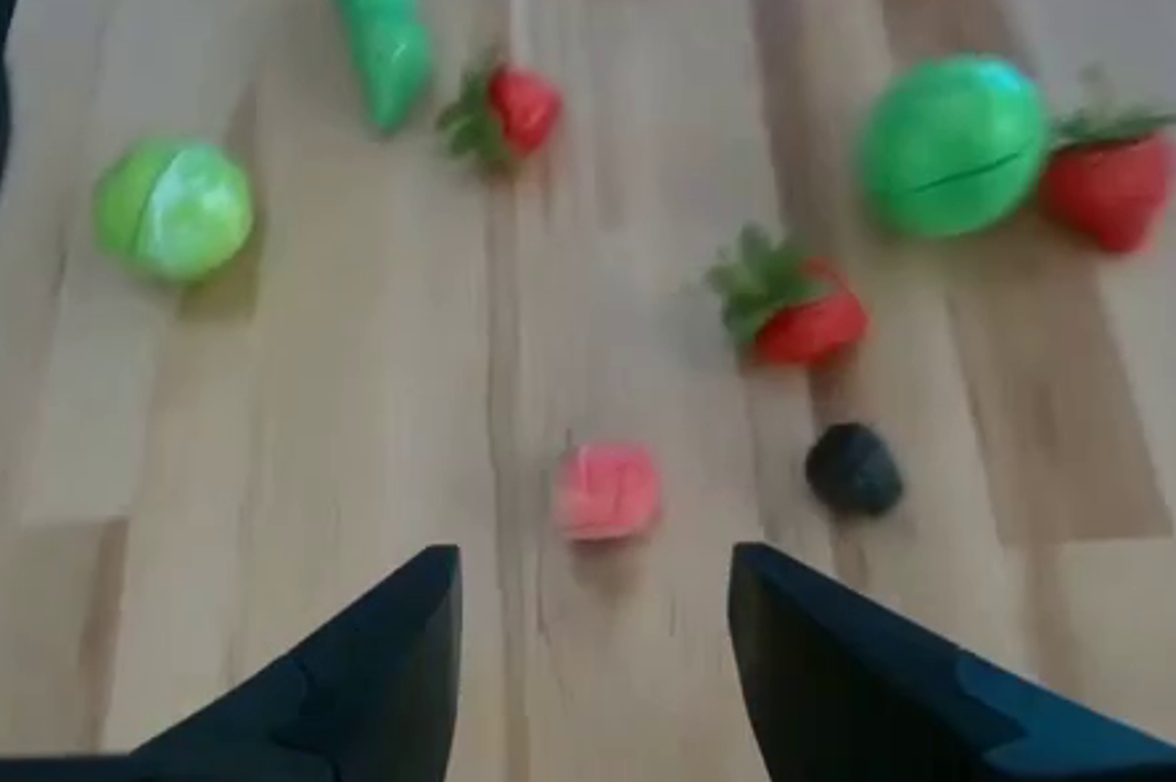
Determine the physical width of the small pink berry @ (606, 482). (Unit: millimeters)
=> around 29 mm
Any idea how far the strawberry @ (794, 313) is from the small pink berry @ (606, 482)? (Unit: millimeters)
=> around 71 mm
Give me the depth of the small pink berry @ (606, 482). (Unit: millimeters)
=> around 240 mm
